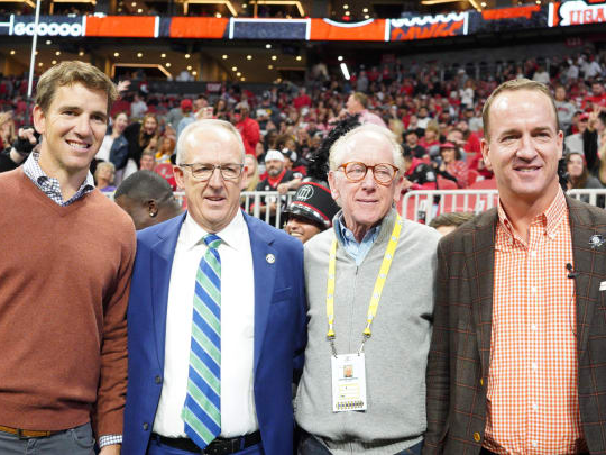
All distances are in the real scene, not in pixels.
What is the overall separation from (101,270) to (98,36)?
33.5m

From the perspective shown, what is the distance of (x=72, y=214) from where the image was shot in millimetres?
2364

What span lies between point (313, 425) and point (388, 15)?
112 feet

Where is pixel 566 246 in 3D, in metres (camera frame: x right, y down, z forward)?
(0.85, 0.06, 2.27)

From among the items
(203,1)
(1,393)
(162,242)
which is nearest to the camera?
(1,393)

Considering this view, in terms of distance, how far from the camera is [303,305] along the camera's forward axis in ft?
8.54

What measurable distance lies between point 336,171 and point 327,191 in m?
1.26

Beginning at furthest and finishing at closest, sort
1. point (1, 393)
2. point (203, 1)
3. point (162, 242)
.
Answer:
point (203, 1) > point (162, 242) > point (1, 393)

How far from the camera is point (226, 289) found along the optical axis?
251 cm

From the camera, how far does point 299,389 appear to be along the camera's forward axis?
8.33 ft

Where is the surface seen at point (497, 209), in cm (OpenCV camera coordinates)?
(68, -6, 242)

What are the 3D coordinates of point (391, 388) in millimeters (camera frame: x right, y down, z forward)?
(294, 537, 2320)

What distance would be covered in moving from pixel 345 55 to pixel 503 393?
32.7m

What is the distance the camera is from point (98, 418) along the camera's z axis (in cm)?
240

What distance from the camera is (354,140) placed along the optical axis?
8.48ft

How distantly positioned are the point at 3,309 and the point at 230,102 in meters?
25.1

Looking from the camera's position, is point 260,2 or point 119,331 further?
point 260,2

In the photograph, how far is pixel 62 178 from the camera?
2407 mm

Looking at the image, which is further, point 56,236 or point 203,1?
point 203,1

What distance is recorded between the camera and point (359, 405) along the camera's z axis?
230cm

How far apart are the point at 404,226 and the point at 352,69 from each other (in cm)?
3136

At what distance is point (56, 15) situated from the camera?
3451 cm

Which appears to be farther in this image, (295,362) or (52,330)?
(295,362)
